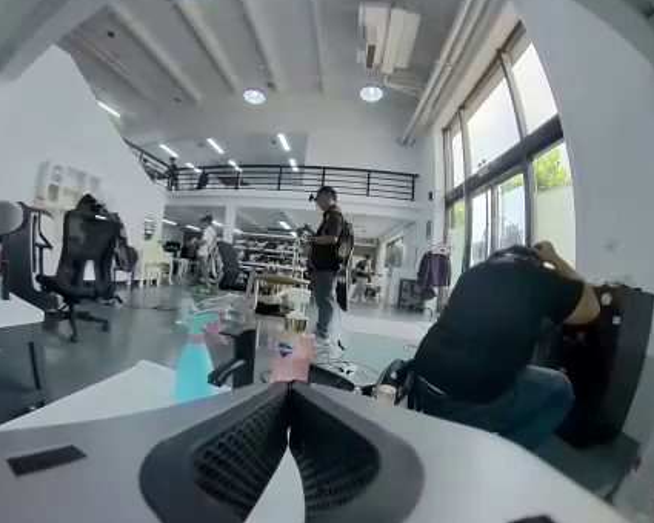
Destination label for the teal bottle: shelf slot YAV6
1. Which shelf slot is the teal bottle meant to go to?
The teal bottle is meant to go to shelf slot YAV6.
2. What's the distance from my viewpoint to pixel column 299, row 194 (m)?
Along the camera's viewing axis, pixel column 299, row 194 is 6.56 m out.
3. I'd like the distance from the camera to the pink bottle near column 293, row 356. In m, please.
The pink bottle near column 293, row 356 has a depth from the camera of 0.39 m.
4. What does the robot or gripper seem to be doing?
Possibly handling items on a table
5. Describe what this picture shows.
A dark two-part gripper is over a white table with a teal bottle and a pink container, in a bright, high-ceilinged workspace with office chairs, large windows and several people.
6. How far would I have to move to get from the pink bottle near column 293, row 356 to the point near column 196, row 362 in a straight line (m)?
The real-world distance between the pink bottle near column 293, row 356 and the point near column 196, row 362 is approximately 0.20 m.
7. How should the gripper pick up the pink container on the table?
Grip it gently around its sides and keep it upright in case there is liquid inside.
